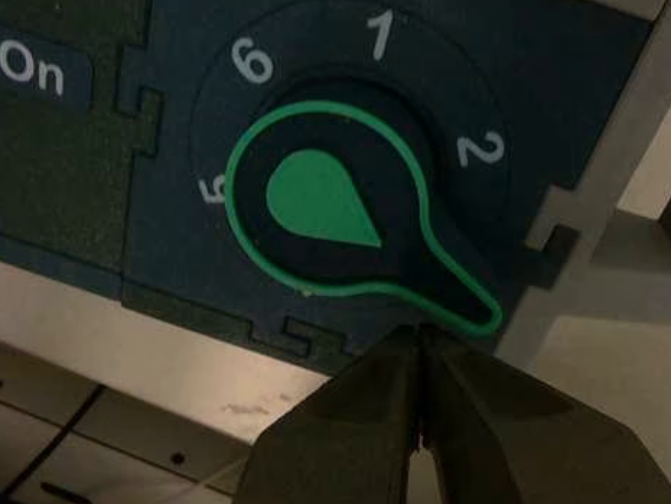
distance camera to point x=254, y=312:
16.5cm
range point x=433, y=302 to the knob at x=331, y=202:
3.0cm
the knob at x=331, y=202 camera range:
12.1cm
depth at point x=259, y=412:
30.8cm
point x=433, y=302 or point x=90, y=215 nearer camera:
point x=433, y=302
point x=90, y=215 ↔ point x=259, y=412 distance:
17.3cm
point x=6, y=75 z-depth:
14.8cm
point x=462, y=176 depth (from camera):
13.5cm
